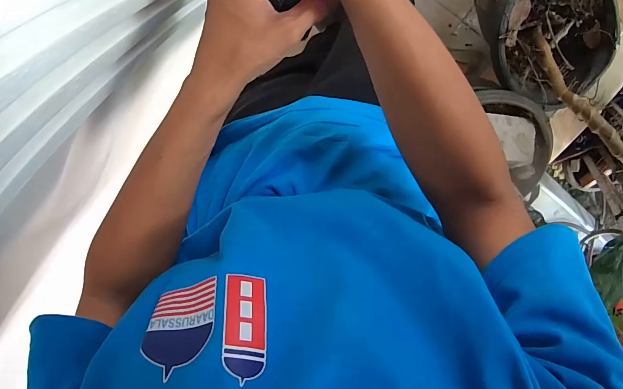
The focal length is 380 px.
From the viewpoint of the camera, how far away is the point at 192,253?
0.346 m

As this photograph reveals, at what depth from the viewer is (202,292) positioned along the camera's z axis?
242 mm

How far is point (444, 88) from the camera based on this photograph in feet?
0.853

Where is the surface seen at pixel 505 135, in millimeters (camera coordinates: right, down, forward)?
(407, -108, 711)

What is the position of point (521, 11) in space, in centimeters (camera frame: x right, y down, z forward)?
(44.6, -35.3, 62.4)

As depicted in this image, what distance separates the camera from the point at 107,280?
302 millimetres

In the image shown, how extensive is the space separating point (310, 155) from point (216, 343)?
22.2cm

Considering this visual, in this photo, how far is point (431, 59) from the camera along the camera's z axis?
253 mm

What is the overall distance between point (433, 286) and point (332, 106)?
259mm

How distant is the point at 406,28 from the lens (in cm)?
24.2

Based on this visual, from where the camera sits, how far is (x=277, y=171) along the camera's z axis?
0.371m

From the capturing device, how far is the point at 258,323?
0.226m

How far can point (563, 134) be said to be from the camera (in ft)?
3.591

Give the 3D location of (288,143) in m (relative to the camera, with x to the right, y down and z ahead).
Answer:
(-0.024, -0.053, 0.388)
